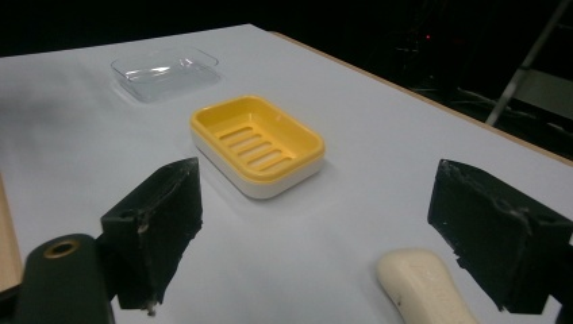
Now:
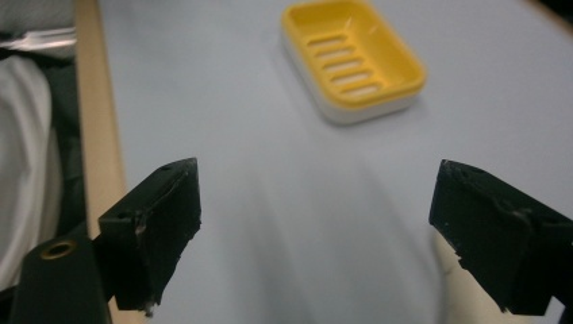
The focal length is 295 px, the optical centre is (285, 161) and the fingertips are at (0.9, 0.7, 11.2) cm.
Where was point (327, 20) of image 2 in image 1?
[232, 118]
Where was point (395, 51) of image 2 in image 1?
[294, 129]
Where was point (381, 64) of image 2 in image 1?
[287, 142]
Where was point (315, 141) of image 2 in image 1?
[247, 220]
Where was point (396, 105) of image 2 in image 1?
[309, 171]
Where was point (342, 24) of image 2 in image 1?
[246, 118]
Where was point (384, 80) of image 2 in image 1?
[292, 153]
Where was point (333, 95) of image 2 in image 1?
[252, 174]
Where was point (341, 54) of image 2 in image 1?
[251, 141]
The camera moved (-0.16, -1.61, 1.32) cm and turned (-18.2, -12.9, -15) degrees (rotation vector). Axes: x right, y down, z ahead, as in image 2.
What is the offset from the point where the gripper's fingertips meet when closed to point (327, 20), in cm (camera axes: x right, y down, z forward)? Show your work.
In image 1: (232, 118)
Lens distortion: small
Without the rotation = (232, 118) rotated by (18.2, 12.9, 15) degrees = (324, 11)
Disparity in y = 11 - 20 = -9 px, too small to triangulate
Depth by eye: about 29.7 cm
Right of the camera = (x - centre x) * depth / focal length = (327 - 285) * 29.7 / 295 = 4.2 cm
Down from the camera = (y - centre y) * depth / focal length = (20 - 161) * 29.7 / 295 = -14.2 cm
From the fingertips = (right, down, depth) - fingertips = (4.2, -14.2, 29.7) - (0.9, 0.7, 11.2) = (3.3, -14.9, 18.5) cm
Between the fingers? no
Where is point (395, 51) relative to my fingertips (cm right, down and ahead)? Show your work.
In image 1: (294, 129)
Lens distortion: small, but there's too little parallax to triangulate reliably
Depth by eye: about 26.6 cm
Right of the camera = (x - centre x) * depth / focal length = (395 - 285) * 26.6 / 295 = 9.9 cm
Down from the camera = (y - centre y) * depth / focal length = (51 - 161) * 26.6 / 295 = -9.9 cm
From the fingertips = (right, down, depth) - fingertips = (9.9, -9.9, 26.6) - (0.9, 0.7, 11.2) = (9.0, -10.6, 15.4) cm
Between the fingers? no
